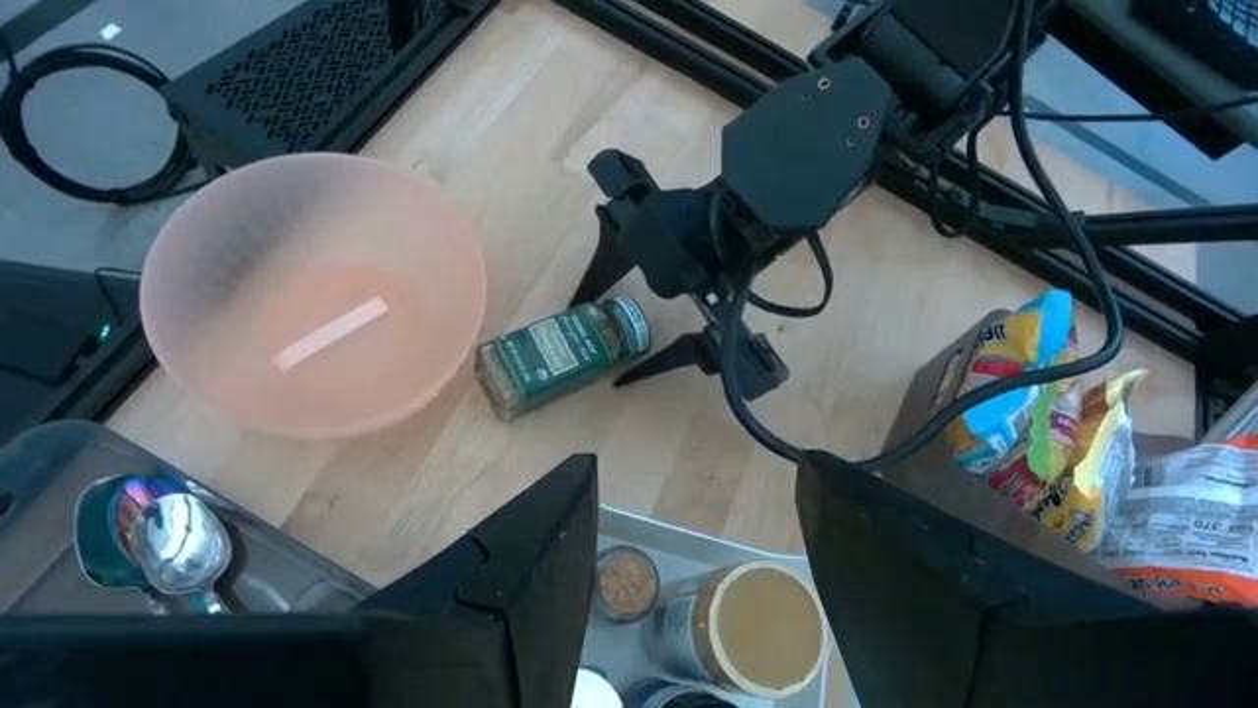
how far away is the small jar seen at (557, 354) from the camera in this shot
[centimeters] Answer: 38.7 centimeters.
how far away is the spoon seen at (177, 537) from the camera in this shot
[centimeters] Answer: 31.2 centimeters.
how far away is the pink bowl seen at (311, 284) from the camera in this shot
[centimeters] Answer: 40.3 centimeters.
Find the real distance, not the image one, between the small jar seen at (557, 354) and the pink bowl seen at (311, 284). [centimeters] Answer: 16.6 centimeters.
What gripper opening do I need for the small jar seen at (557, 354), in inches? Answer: 1.8 inches.
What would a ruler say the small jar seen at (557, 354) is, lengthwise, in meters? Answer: 0.113 meters.
